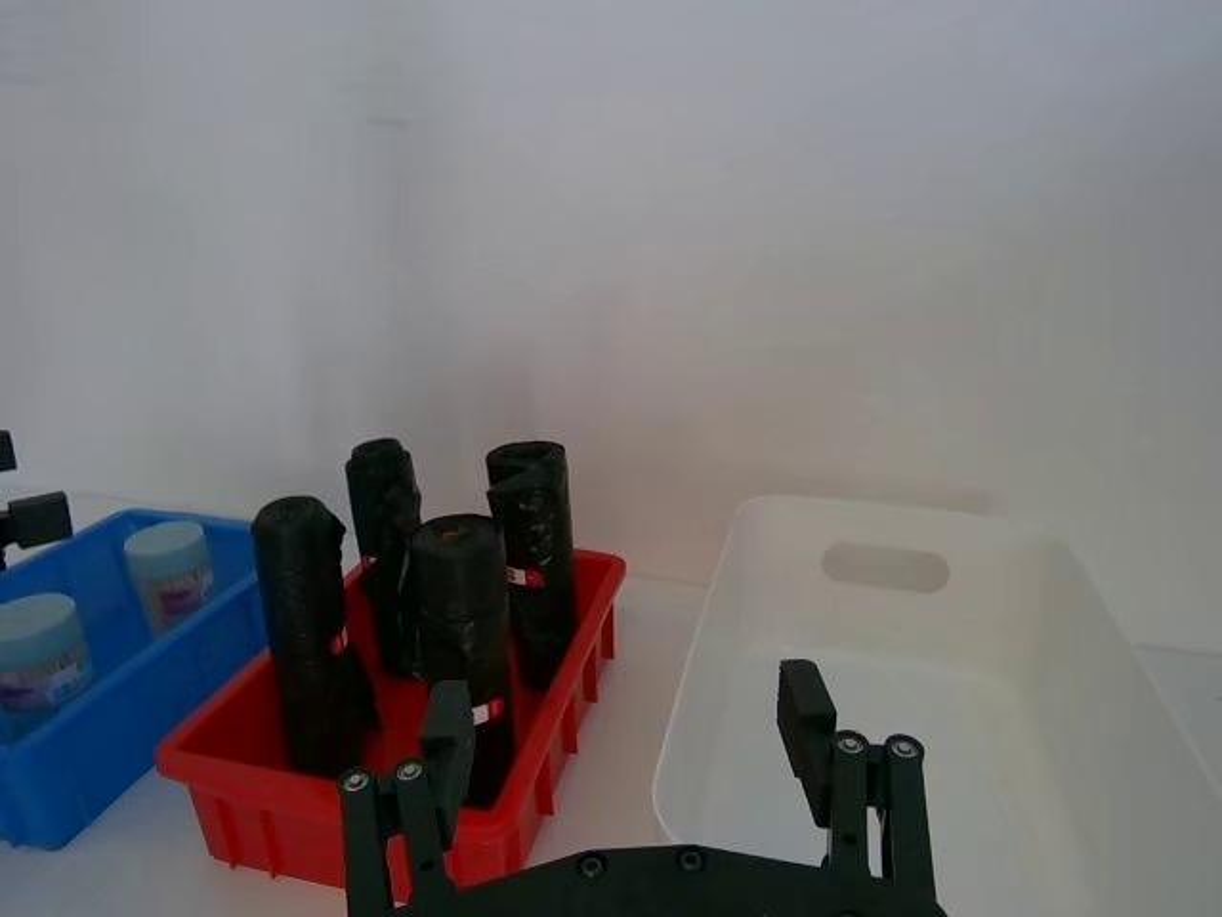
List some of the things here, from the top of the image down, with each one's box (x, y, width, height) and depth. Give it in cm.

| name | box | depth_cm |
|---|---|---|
| black plastic bag roll | [346, 437, 74, 239] | 44.7 |
| black plastic bag roll | [487, 441, 90, 249] | 42.5 |
| black plastic bag roll | [252, 497, 126, 281] | 39.2 |
| white plastic bin | [653, 497, 569, 420] | 38.6 |
| blue plastic basket | [0, 510, 265, 338] | 36.7 |
| black plastic bag roll | [412, 516, 104, 292] | 33.2 |
| plastic jar | [124, 520, 90, 114] | 50.6 |
| red plastic basket | [157, 550, 469, 350] | 34.2 |
| plastic jar | [0, 594, 94, 143] | 44.0 |

